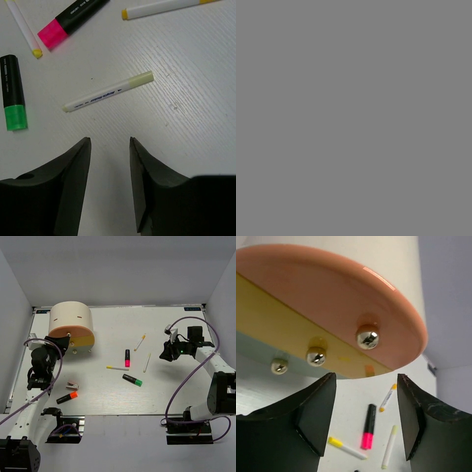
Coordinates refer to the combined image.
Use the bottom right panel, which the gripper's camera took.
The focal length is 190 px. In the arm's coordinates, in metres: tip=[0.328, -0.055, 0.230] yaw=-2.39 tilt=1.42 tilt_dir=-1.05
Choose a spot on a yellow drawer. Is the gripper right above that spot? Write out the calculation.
Yellow drawer: pixel (264, 330)
Spot straight below the gripper: (239, 403)
Offset right in the image ≈ -0.040 m (measured in the arm's xy plane; from this camera angle, the point appears right of the landing spot)
Offset up in the image ≈ 0.058 m
Image right, in the arm's axes = (cos(yaw), sin(yaw)) = (cos(-2.39), sin(-2.39)) = (-0.731, -0.683)
Image up, in the arm's axes = (-sin(yaw), cos(yaw)) = (0.683, -0.731)
Move = offset right × image right + offset up × image up = -0.040 × (-0.731, -0.683) + 0.058 × (0.683, -0.731) = (0.069, -0.015) m
Target = tip + move = (0.328, -0.055) + (0.069, -0.015) = (0.397, -0.070) m
Length of the move = √(0.069² + (-0.015)²) = 0.071 m
Lined up (within 0.02 m)? 0.071 ≥ 0.02, so no
